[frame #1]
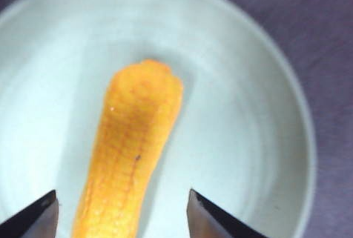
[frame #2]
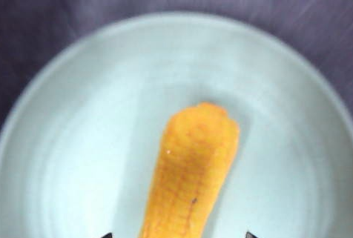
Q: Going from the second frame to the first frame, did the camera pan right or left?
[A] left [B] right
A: B
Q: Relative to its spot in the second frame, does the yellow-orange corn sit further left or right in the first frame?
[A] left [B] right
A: A
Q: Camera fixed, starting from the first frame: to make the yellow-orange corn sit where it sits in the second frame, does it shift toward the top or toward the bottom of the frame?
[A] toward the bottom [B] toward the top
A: A
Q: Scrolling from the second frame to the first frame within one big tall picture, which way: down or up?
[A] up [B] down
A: B
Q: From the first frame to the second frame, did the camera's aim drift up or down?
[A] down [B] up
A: B
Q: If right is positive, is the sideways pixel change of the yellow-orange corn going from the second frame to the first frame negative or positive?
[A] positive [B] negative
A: B
